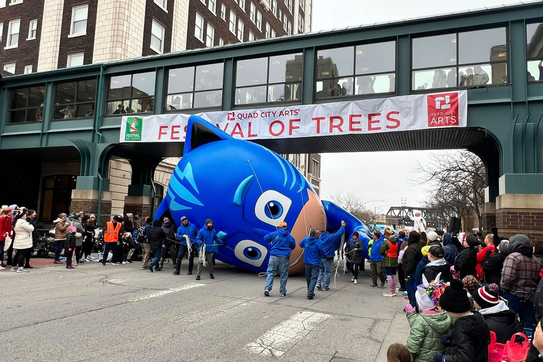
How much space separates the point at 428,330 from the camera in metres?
3.75

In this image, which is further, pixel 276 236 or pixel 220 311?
pixel 276 236

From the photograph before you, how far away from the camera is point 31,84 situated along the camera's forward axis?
21.5m

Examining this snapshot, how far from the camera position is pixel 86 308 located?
285 inches

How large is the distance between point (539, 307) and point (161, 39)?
2800cm

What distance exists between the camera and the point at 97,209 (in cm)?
1897

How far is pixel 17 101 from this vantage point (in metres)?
22.1

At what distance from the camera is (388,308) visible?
8562mm

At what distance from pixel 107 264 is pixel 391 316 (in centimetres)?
1028

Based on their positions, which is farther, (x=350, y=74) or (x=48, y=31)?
(x=48, y=31)

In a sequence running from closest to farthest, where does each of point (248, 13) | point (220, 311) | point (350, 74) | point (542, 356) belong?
1. point (542, 356)
2. point (220, 311)
3. point (350, 74)
4. point (248, 13)

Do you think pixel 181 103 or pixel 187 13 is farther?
pixel 187 13

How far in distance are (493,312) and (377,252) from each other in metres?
7.33

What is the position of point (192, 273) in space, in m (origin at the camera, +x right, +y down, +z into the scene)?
(-2.42, 2.85, 12.41)

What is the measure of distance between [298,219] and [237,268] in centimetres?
380

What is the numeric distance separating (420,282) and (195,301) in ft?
14.9

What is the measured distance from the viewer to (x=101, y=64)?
19656 millimetres

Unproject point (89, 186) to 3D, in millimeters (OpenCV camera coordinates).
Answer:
(-8590, 249, 19031)

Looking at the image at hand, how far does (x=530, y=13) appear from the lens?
1319cm

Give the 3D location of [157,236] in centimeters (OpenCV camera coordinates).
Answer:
(-351, 169, 1244)

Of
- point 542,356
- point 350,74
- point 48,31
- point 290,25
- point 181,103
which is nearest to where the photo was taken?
point 542,356

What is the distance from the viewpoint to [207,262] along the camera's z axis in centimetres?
1153

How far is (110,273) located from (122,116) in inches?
365
